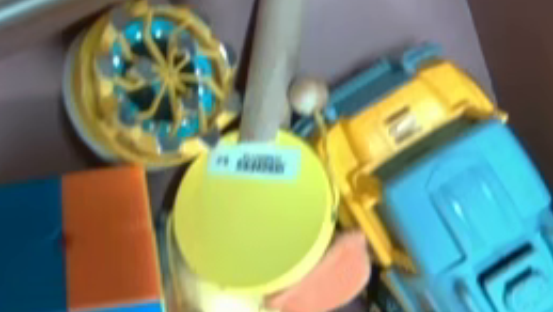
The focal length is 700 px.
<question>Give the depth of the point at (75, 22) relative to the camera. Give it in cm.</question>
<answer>20.0 cm.</answer>
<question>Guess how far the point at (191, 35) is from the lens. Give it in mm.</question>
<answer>207 mm.</answer>
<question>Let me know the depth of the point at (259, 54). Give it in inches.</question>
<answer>8.6 in.</answer>
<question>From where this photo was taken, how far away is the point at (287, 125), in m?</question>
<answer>0.210 m.</answer>
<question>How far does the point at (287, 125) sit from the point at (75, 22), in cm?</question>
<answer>6.9 cm.</answer>
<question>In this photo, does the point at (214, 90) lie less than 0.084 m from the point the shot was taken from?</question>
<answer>No.</answer>
